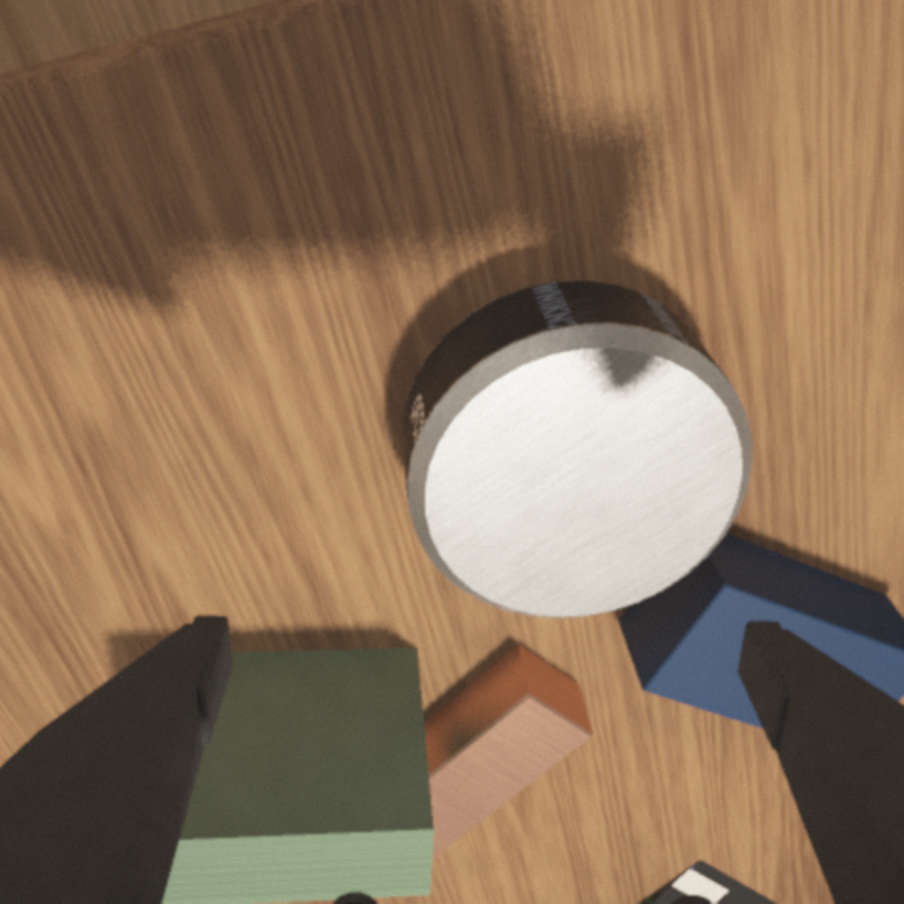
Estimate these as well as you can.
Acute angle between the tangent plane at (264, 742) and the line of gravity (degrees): 0
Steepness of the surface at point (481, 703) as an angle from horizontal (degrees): 90
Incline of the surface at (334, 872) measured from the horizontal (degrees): 0
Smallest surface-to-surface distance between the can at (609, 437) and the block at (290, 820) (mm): 45
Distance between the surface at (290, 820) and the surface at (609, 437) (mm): 125
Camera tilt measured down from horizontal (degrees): 58
